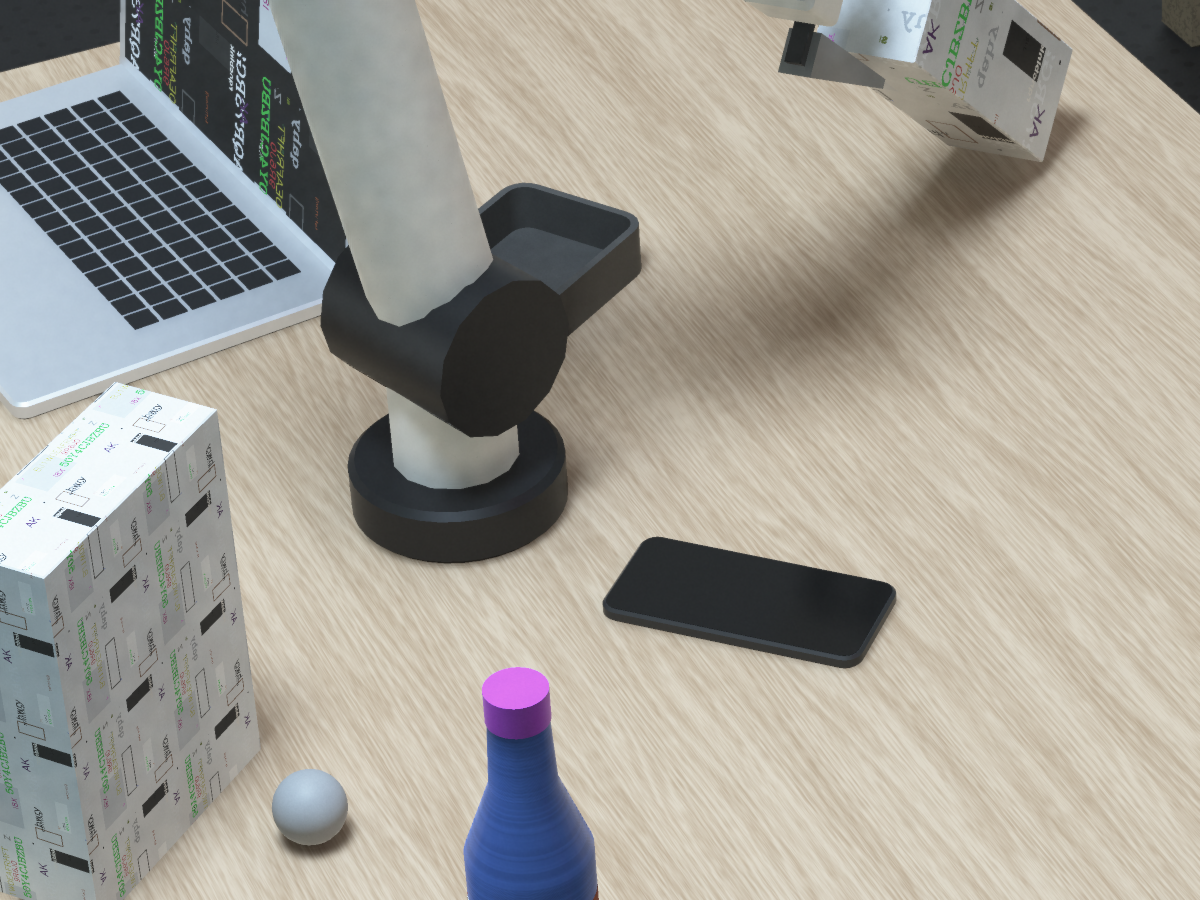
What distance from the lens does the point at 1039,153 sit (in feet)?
8.665

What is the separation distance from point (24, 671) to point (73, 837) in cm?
10.0

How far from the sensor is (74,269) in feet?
8.555

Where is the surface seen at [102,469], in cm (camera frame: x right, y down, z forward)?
(-24.1, 0.9, 207.3)

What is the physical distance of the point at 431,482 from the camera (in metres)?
2.357

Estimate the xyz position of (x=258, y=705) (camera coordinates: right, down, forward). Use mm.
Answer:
(-181, 136, 2266)

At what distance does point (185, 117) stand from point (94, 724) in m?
0.745

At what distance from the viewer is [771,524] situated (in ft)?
7.787

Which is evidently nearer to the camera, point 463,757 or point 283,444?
point 463,757

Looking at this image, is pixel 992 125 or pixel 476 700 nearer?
pixel 476 700

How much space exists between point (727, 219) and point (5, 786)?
71.8 centimetres

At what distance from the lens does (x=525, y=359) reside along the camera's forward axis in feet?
7.604

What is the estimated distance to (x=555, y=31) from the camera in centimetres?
283.9

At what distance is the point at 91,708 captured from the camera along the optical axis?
207.0 cm

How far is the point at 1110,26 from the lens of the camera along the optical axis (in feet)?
15.037

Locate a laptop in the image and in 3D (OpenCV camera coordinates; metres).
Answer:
[158, 206], at (-0.275, -0.152, 2.660)

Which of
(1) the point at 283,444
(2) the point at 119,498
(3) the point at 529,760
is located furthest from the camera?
(1) the point at 283,444

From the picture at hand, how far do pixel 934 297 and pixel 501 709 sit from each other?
0.740m

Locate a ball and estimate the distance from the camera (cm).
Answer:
(309, 807), 214.6 cm
